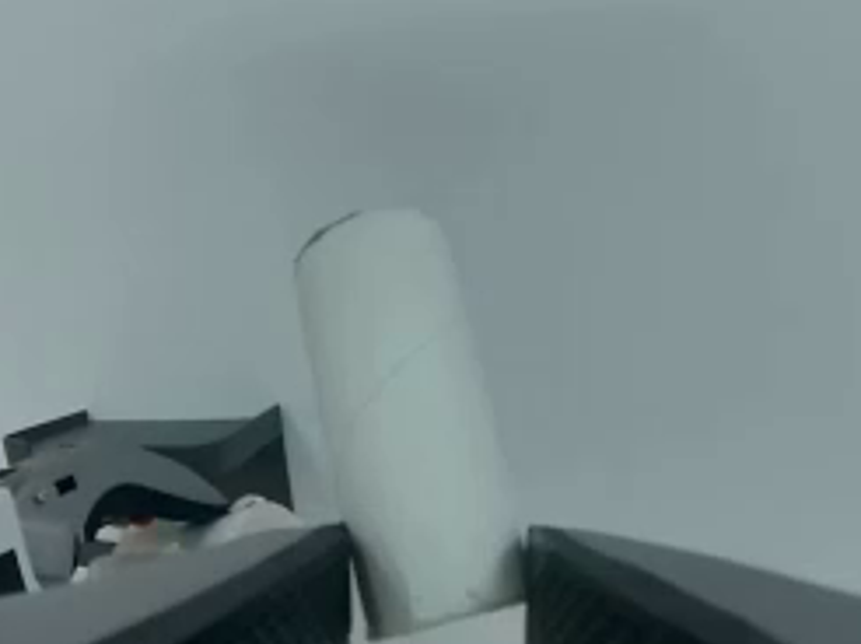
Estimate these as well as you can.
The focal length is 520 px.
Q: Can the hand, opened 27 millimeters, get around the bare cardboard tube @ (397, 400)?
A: No
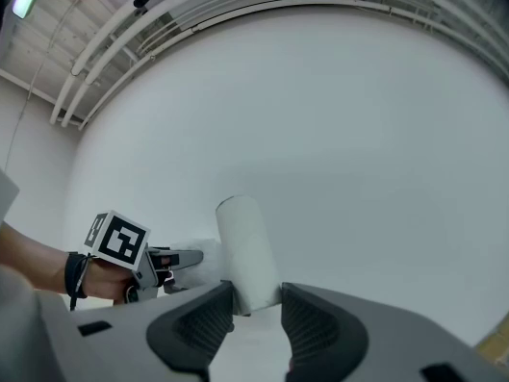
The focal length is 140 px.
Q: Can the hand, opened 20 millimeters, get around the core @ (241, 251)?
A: No
